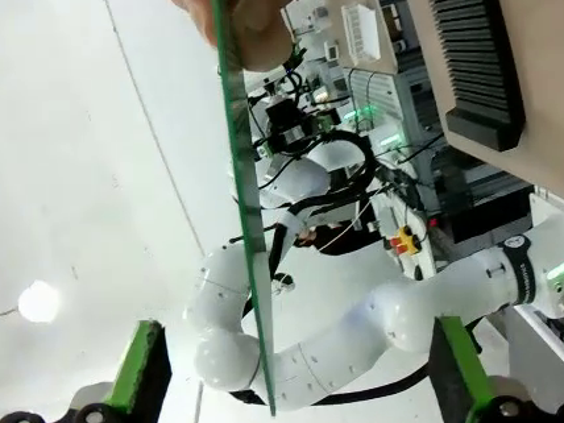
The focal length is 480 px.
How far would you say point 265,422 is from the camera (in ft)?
11.420

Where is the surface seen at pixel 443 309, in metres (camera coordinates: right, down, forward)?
(0.264, 0.161, 0.735)

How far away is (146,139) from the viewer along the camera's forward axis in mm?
4939

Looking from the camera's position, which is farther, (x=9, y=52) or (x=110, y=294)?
(x=110, y=294)

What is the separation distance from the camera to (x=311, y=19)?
9.322ft

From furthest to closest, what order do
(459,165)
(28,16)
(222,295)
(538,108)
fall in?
(28,16) → (459,165) → (222,295) → (538,108)

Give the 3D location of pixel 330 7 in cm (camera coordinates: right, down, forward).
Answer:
(24.2, -102.4, 221.6)

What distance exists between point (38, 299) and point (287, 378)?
3.157 m

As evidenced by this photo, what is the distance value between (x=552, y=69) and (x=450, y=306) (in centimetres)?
42.5

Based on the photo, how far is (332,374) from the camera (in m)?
0.772

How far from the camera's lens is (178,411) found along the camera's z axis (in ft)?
12.680

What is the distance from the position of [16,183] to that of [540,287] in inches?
214.73

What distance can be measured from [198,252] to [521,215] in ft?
12.654

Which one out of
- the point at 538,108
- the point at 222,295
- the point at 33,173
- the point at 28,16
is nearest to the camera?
the point at 538,108

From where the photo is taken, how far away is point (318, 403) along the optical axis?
2.751ft

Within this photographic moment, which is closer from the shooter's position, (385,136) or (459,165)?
(385,136)

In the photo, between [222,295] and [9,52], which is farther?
[9,52]

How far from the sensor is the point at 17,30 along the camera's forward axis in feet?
14.425

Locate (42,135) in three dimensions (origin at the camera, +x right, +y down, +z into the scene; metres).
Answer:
(-2.671, -0.834, 4.771)

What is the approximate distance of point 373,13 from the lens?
158.2 cm

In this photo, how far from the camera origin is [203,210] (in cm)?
527.3

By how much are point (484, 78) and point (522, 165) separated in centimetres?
13.5

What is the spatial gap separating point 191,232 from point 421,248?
3.743 m
